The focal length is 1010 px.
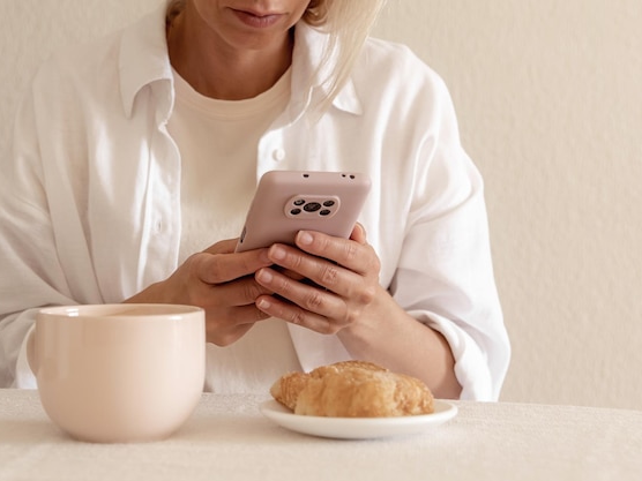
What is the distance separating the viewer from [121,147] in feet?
4.17

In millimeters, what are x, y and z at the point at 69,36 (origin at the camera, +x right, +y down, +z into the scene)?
(-438, -357, 1754)

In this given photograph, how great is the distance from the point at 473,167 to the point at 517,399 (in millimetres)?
621

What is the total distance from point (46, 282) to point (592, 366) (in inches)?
39.8

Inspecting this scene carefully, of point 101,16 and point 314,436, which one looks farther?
point 101,16

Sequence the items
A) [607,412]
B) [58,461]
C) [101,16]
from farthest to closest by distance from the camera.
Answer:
[101,16] → [607,412] → [58,461]

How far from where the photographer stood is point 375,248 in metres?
1.27

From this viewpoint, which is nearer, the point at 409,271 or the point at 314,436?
the point at 314,436

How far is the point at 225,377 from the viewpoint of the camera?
4.05 ft

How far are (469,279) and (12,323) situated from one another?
0.55m

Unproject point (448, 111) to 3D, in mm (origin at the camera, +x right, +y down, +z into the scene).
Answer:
(171, -173, 1352)

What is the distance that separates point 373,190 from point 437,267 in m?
0.13

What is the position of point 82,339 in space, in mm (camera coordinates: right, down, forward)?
(-147, 61, 619)

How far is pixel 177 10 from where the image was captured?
4.65 ft

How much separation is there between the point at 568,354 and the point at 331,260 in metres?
0.97

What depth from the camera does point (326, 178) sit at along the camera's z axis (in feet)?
2.59

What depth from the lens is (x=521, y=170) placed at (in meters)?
1.77

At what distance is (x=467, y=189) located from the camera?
1.31m

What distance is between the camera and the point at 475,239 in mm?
1275

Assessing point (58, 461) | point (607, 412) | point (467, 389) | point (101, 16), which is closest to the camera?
point (58, 461)

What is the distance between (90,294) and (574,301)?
35.7 inches

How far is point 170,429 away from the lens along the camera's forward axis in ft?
2.12
